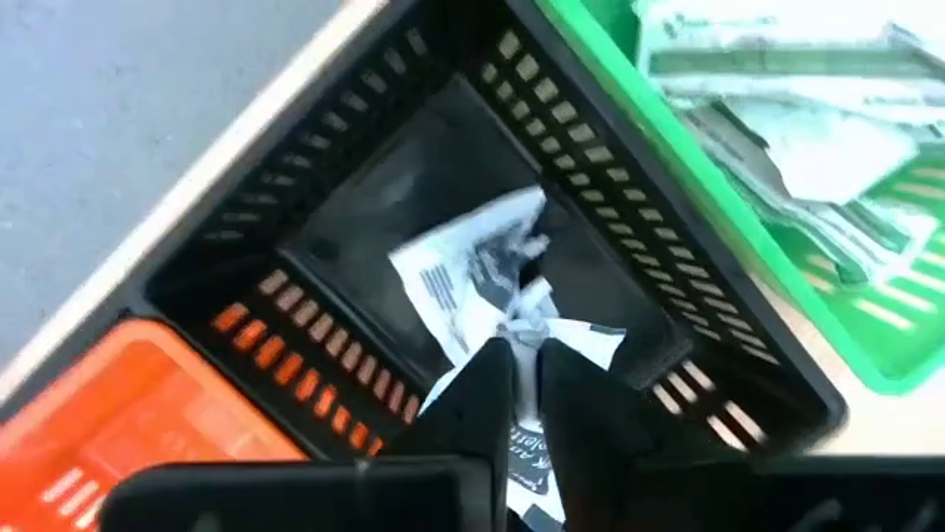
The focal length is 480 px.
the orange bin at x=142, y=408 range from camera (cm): 17
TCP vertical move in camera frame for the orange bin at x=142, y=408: down
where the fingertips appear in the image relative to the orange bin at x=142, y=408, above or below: above
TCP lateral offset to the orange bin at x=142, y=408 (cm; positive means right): -13
